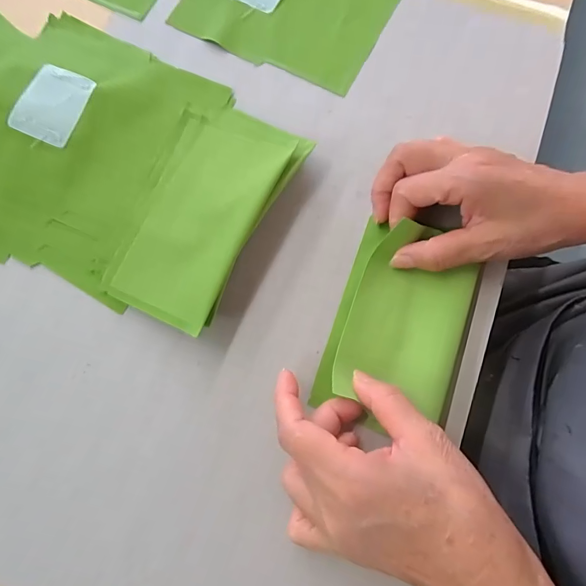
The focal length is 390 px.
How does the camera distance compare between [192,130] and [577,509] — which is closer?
[577,509]

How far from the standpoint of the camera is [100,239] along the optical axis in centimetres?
27.9

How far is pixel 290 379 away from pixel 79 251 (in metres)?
0.176

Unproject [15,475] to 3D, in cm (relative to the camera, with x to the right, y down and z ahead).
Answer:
(-17.5, 11.5, 24.8)

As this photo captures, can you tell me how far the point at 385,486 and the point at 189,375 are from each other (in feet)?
0.475

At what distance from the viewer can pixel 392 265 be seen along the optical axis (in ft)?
0.915

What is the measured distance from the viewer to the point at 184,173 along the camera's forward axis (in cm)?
28.8

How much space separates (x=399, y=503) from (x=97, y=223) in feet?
0.855

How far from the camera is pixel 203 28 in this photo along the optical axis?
32.4cm

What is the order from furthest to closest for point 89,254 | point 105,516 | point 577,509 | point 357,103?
point 357,103, point 89,254, point 105,516, point 577,509

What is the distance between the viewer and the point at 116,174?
290 millimetres

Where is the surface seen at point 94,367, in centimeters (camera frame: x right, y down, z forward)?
(-13.5, 5.0, 26.6)

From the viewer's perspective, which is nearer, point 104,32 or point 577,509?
point 577,509

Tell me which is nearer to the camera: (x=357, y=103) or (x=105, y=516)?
(x=105, y=516)

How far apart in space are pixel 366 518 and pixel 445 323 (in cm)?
14.0

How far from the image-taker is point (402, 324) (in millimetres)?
274

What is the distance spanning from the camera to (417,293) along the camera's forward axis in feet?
0.908

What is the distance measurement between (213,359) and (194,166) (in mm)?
141

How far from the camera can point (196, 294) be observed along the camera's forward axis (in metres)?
0.258

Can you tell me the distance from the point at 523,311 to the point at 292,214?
9.94 inches

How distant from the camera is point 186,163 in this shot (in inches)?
11.46

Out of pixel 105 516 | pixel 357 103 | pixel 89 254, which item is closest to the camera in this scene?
pixel 105 516

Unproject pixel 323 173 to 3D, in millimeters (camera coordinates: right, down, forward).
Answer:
(23, -92, 302)
